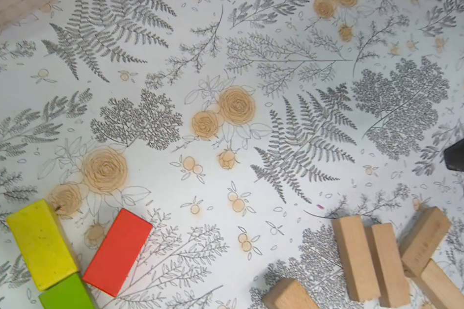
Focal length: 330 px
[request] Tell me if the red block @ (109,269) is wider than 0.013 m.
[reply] Yes
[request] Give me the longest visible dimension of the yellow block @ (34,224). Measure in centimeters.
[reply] Probably 5.8 cm.
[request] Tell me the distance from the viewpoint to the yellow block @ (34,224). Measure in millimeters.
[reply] Approximately 250 mm.
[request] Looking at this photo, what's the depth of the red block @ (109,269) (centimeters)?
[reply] Maybe 25.5 cm.
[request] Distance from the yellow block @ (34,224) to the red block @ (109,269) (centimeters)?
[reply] It's about 6.5 cm.
